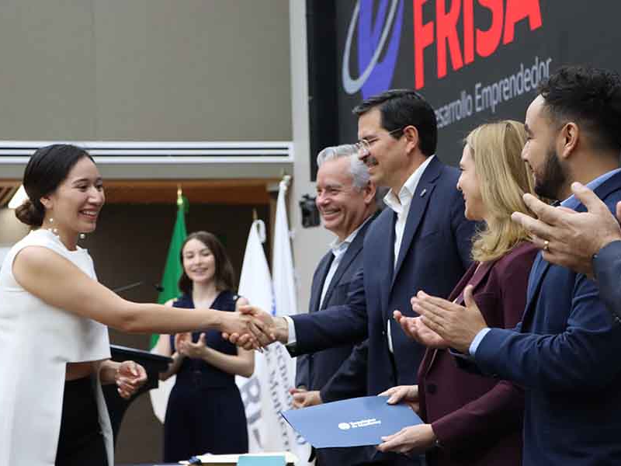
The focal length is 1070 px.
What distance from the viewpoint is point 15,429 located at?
10.2 feet

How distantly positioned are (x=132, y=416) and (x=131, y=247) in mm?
1751

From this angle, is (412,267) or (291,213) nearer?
(412,267)

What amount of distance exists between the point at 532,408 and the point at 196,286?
13.7 feet

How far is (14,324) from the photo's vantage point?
125 inches

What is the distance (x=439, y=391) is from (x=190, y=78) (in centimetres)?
652

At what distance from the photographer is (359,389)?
355 centimetres

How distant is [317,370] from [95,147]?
529 cm

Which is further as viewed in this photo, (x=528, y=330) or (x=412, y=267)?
(x=412, y=267)

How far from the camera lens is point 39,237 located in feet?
10.9

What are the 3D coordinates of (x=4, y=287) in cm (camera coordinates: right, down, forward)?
(-93, 17, 324)

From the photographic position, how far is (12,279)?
323 cm

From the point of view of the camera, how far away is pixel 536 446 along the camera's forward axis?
7.14 ft

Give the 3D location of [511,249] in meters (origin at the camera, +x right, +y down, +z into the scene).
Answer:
(0.50, 0.04, 2.66)

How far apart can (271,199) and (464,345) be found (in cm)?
726

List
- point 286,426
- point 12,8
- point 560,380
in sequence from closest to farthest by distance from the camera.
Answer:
point 560,380
point 286,426
point 12,8

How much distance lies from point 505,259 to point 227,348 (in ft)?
11.3

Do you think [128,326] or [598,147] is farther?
[128,326]

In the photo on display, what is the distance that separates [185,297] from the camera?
20.7 feet

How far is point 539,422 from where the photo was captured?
2.19m

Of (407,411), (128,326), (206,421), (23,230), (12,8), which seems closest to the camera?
(407,411)

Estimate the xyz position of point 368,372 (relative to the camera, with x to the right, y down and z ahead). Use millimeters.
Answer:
(180, 434, 3322)

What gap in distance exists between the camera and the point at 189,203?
37.2ft
